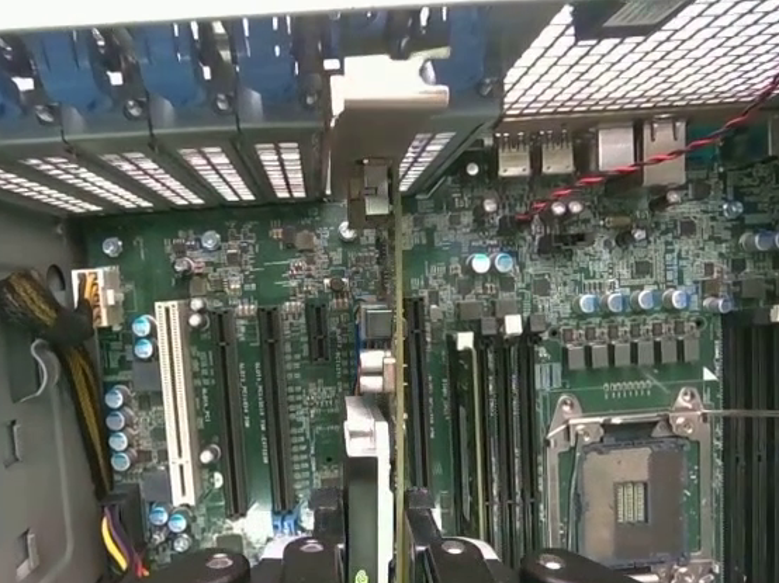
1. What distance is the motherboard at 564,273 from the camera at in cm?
24.1 centimeters
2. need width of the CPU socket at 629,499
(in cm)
7.6 centimeters
